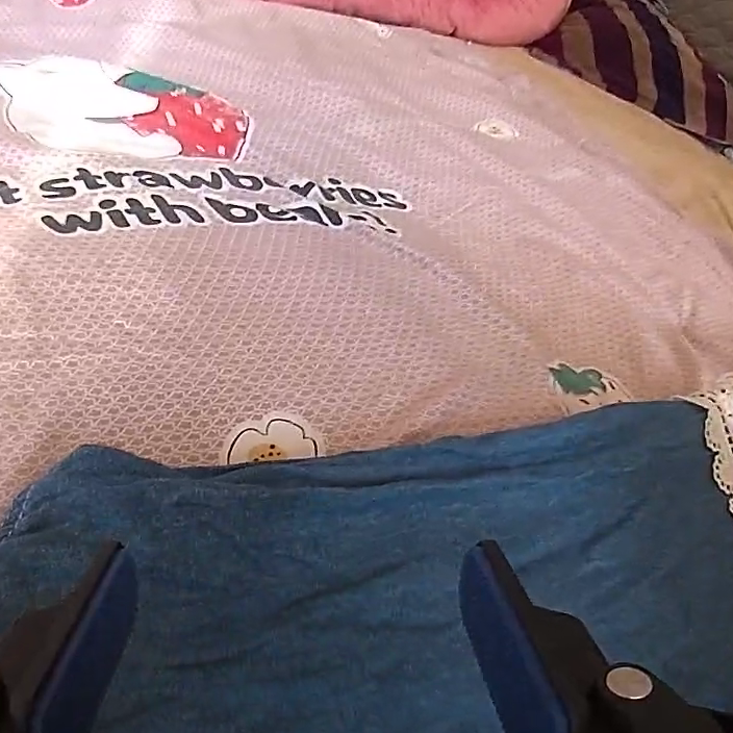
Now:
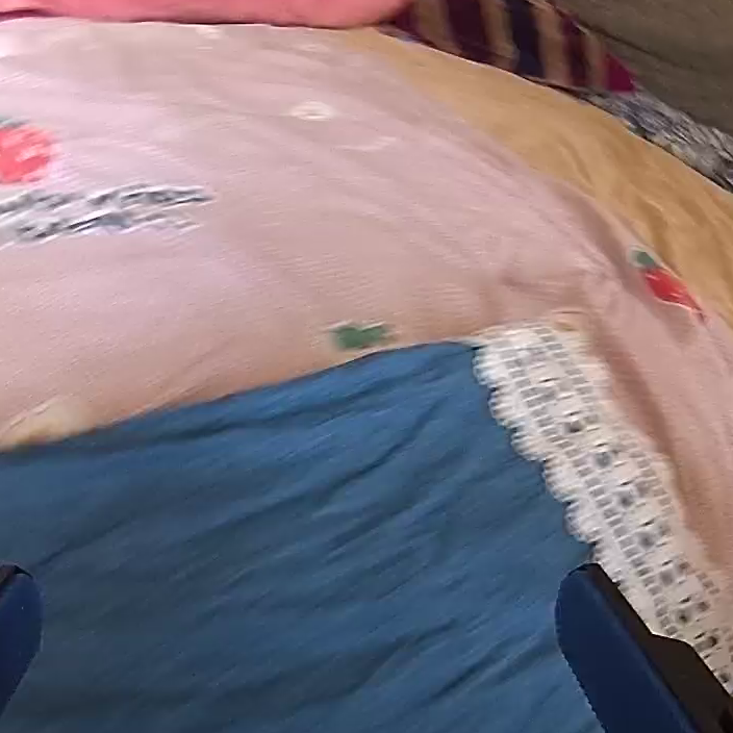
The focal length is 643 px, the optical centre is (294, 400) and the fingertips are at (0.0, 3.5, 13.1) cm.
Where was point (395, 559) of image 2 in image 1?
[648, 625]
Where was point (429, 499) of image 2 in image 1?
[668, 563]
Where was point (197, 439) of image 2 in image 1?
[460, 480]
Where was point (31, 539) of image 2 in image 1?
[282, 576]
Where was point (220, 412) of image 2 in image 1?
[481, 453]
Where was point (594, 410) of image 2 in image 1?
out of view
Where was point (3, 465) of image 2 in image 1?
[247, 486]
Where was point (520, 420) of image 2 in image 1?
out of view
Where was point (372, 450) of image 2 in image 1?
[617, 507]
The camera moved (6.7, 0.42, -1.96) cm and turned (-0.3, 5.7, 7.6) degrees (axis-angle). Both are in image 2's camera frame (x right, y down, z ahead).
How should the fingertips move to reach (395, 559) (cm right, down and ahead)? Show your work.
Same point in image 1: (648, 625)
Lens distortion: too large to triangulate
Depth: about 20.6 cm
Right of the camera: about 3.3 cm
Down from the camera: about 5.3 cm
Offset = (right, down, depth) - fingertips = (3.3, 5.3, 20.6) - (0.0, 3.5, 13.1) = (3.3, 1.8, 7.5) cm
If I closed now, would that point be between the fingertips? no
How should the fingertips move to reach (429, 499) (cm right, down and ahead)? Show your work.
Same point in image 1: (668, 563)
Lens distortion: too large to triangulate
Depth: about 22.4 cm
Right of the camera = (x - centre x) * depth / focal length = (429 - 294) * 22.4 / 643 = 4.7 cm
Down from the camera = (y - centre y) * depth / focal length = (499 - 400) * 22.4 / 643 = 3.4 cm
Offset = (right, down, depth) - fingertips = (4.7, 3.4, 22.4) - (0.0, 3.5, 13.1) = (4.7, -0.1, 9.3) cm
If I closed now, would that point be between the fingertips? no
